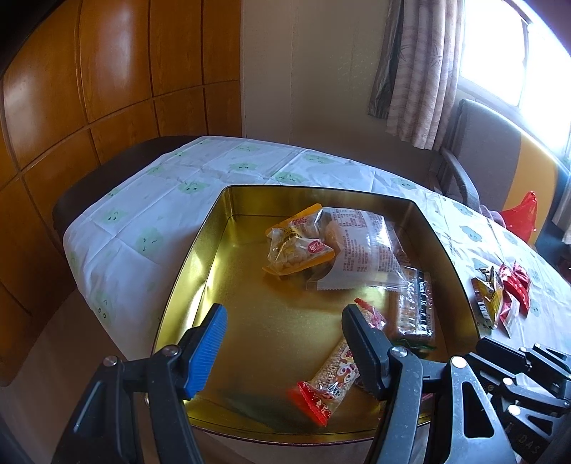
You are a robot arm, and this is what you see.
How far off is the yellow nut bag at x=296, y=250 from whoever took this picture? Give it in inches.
8.8 inches
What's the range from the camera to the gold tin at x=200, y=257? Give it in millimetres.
223 millimetres
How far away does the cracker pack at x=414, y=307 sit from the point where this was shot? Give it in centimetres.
19.4 centimetres
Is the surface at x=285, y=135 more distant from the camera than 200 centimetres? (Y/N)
N
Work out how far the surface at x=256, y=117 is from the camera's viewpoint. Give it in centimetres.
146.9 centimetres
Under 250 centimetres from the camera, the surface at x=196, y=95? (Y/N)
Y
